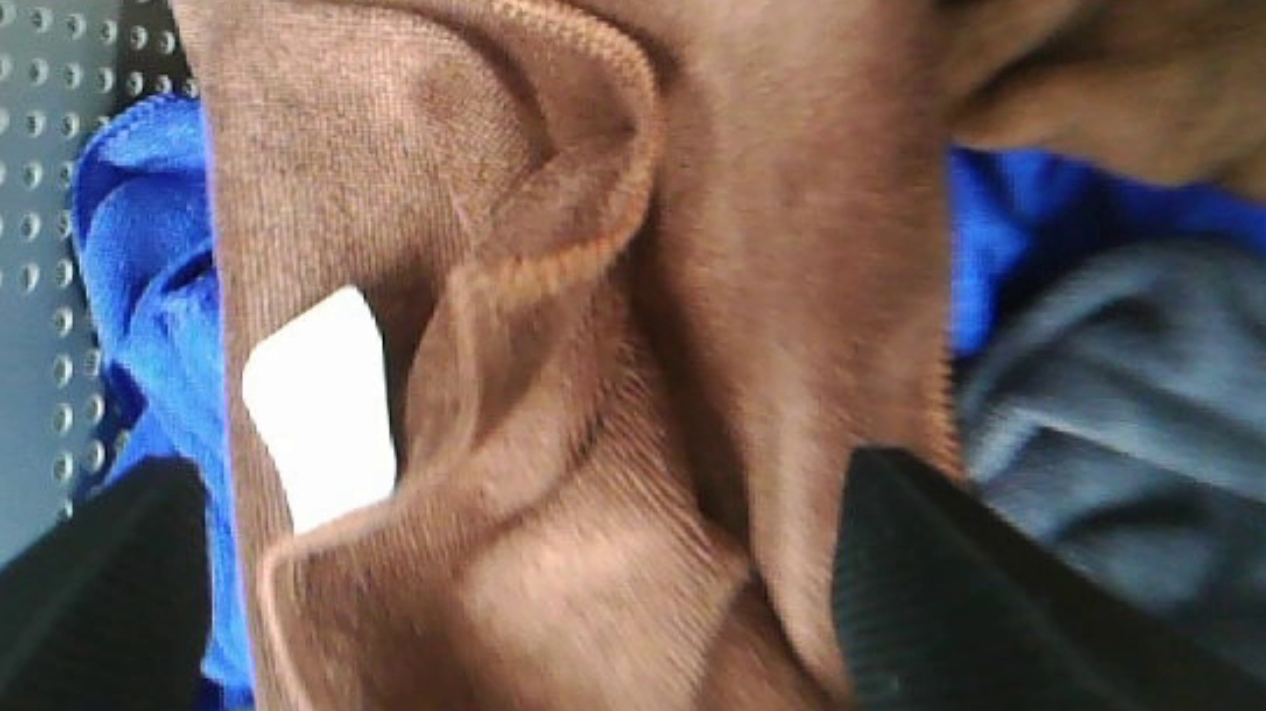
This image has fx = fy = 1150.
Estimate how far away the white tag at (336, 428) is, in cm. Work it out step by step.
Real size ≈ 3.4 cm
Edge pixels: (292, 320), (368, 506)
Apparent size = sqrt((368 - 292)^2 + (506 - 320)^2) = 201 px
Distance = focal length * real size / apparent size = 1150 * 3.4 / 201 = 19.5 cm
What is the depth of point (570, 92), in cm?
20.8
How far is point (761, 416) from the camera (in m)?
0.179
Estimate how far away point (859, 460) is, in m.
0.115
